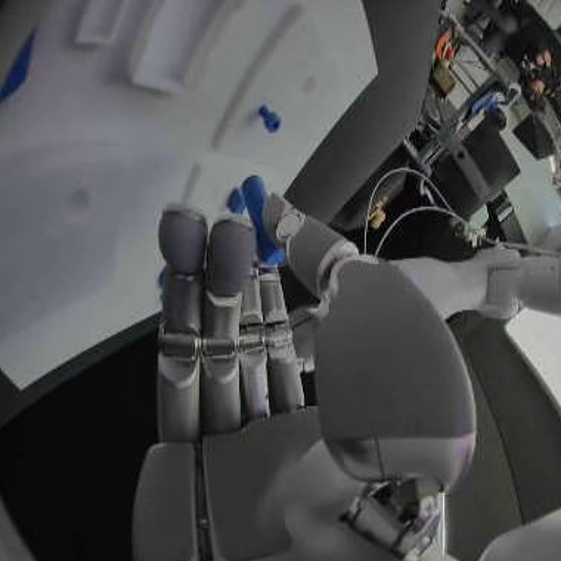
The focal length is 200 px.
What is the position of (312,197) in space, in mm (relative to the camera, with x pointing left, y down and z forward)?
(-65, -141, 399)

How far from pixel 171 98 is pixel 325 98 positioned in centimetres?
15.9

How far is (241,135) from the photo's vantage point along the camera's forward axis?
0.525 ft

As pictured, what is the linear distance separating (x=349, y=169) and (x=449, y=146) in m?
0.873

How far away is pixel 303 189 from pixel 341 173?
0.121 metres

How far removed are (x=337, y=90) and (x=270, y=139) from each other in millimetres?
91

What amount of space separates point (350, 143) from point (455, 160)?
0.918m

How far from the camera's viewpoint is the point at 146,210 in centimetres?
14.8

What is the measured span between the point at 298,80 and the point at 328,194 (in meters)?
0.321

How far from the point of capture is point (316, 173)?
12.92 inches

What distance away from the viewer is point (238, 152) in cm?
17.5

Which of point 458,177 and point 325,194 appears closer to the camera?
point 325,194

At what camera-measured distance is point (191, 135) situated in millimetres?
129

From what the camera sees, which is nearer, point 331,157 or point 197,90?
point 197,90

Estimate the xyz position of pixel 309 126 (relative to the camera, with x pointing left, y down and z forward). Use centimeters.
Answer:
(-3.1, -14.7, 20.7)

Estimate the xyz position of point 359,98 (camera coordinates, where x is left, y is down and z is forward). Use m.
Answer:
(-0.102, -0.204, 0.217)

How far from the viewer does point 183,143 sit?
13.0 centimetres

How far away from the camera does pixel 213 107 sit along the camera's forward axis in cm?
12.2

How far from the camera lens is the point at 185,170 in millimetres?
150

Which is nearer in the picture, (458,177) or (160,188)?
(160,188)

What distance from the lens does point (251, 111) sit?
0.476 ft

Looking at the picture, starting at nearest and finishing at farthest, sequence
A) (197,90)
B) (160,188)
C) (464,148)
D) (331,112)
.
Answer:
(197,90)
(160,188)
(331,112)
(464,148)

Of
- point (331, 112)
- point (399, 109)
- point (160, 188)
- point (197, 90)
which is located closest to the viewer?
point (197, 90)
